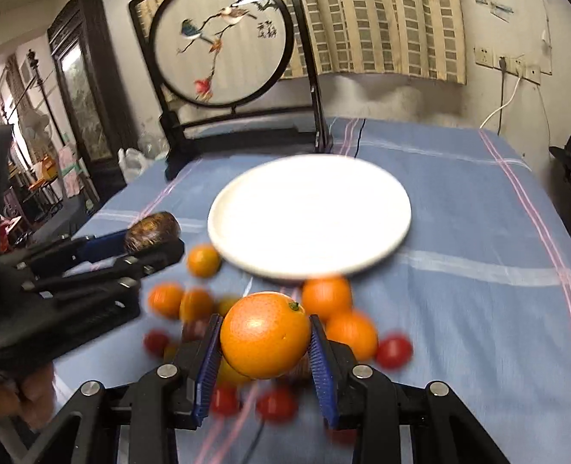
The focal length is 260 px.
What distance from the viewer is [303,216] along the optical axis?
1.146ft

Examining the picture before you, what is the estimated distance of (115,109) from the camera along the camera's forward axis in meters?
1.236

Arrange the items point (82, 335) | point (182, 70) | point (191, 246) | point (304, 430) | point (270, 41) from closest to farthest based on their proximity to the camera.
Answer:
1. point (82, 335)
2. point (304, 430)
3. point (191, 246)
4. point (270, 41)
5. point (182, 70)

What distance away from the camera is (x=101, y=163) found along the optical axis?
4.800 feet

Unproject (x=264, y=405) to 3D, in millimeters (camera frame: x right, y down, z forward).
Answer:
(-13, 122, 157)

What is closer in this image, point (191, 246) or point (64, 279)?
point (64, 279)

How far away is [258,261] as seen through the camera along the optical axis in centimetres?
29.4

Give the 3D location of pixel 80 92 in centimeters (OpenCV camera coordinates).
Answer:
(-126.9, -94.1, 112.2)

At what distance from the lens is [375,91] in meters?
0.951

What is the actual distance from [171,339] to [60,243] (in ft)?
0.473

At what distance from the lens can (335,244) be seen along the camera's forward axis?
299 mm

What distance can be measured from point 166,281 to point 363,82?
3.465ft

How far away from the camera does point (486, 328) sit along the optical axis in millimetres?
183

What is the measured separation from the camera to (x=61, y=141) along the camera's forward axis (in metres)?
1.446

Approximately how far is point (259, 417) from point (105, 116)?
169.4 centimetres

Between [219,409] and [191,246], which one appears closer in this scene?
[219,409]

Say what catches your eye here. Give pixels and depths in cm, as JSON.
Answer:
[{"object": "orange", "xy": [265, 335], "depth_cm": 9.4}]

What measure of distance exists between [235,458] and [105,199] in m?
2.104
